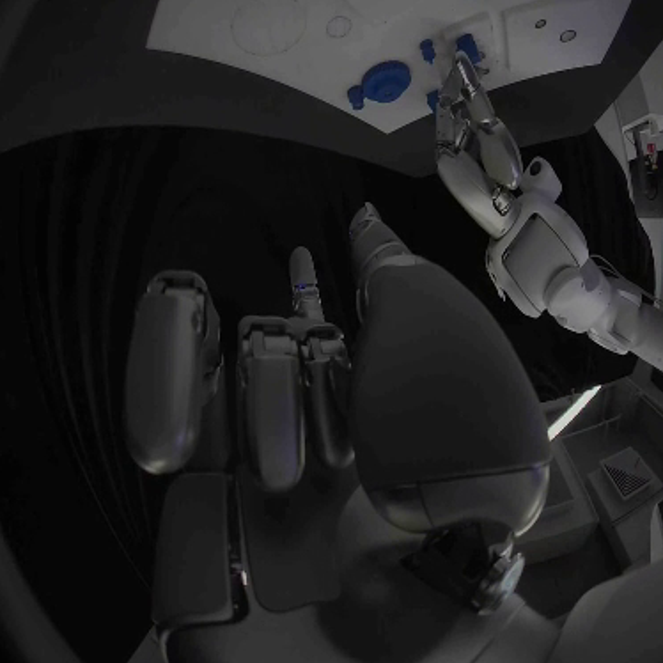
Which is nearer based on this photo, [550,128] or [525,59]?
[525,59]

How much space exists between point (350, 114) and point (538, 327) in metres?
1.174

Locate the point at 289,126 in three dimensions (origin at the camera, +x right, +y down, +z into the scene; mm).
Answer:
(-69, -244, 302)

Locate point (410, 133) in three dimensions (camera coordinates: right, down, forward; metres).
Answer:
(0.157, -0.322, 0.397)

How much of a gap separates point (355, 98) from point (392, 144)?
0.832 ft

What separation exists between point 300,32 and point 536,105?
45.3 centimetres

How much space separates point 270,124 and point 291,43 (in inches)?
5.78

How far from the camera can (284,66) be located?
17.6cm

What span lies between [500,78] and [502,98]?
3.03 inches

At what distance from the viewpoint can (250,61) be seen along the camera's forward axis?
0.158 meters

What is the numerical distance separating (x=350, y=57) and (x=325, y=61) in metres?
0.027

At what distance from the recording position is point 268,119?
26.9 cm

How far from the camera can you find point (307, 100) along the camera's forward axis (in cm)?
24.6

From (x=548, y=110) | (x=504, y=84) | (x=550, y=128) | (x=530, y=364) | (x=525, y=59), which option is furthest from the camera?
(x=530, y=364)

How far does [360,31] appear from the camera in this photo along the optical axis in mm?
145

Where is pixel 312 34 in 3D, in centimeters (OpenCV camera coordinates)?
(-2.4, -20.8, 14.3)

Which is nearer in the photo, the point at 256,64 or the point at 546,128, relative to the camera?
the point at 256,64

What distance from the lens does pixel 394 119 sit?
12.94 inches

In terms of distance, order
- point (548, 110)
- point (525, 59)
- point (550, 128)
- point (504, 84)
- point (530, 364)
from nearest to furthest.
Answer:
1. point (525, 59)
2. point (504, 84)
3. point (548, 110)
4. point (550, 128)
5. point (530, 364)

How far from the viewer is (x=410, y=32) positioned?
0.479 feet

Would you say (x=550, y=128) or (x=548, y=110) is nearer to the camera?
(x=548, y=110)

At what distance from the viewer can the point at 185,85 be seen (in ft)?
0.530

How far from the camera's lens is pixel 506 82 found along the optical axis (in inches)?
8.09
